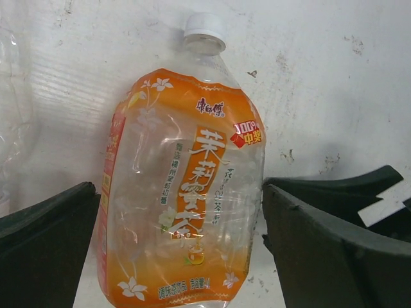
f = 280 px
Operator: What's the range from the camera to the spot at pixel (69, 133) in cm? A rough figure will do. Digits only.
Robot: 19
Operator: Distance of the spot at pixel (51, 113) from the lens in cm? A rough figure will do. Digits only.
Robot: 18
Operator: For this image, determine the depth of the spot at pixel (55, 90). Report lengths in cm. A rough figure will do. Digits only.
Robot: 18
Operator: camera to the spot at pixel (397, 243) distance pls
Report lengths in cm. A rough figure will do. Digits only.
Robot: 8
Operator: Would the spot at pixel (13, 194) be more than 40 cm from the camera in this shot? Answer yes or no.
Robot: no
